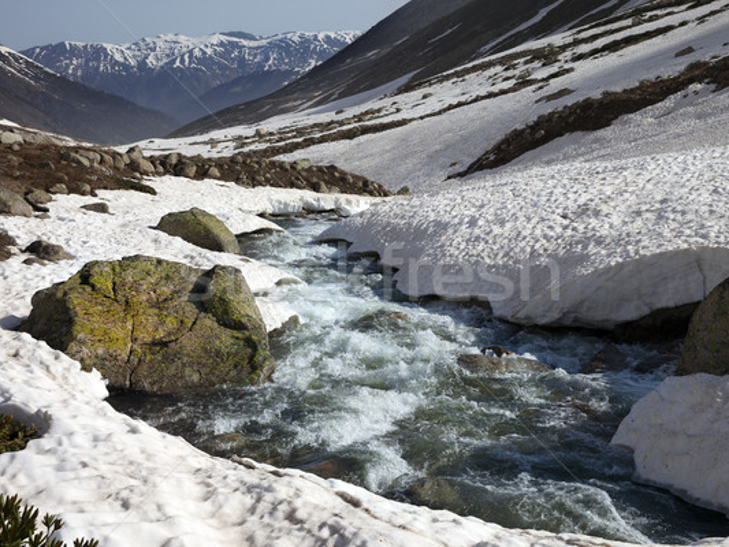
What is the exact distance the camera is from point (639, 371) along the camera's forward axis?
12197 millimetres

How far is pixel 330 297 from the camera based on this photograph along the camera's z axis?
17338 mm

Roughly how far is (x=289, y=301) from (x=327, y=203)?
62.1 feet

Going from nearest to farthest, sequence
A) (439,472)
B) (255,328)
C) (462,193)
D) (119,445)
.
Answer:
(119,445), (439,472), (255,328), (462,193)

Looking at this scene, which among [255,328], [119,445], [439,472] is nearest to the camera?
[119,445]

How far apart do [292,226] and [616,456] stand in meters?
22.5

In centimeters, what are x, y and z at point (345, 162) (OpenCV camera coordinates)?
(-193, -1127, 5602)

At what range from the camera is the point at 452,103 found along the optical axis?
238 ft

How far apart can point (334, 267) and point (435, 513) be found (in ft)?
49.7

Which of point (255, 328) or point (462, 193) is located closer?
point (255, 328)

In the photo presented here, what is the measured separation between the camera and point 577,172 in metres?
22.1

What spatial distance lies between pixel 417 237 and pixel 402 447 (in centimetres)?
1182

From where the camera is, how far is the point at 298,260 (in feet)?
71.8

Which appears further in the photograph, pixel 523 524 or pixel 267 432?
pixel 267 432

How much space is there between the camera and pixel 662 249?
43.4 feet

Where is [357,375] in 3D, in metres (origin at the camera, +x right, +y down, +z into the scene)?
(-0.15, 2.26, 12.27)

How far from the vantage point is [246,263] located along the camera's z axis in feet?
61.9

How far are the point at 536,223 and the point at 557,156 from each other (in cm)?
1951

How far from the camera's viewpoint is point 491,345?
1403 cm

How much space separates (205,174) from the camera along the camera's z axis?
3434 cm

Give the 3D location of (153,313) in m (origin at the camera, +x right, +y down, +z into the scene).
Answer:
(-4.60, 0.88, 12.15)

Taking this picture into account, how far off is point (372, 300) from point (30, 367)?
32.1 ft
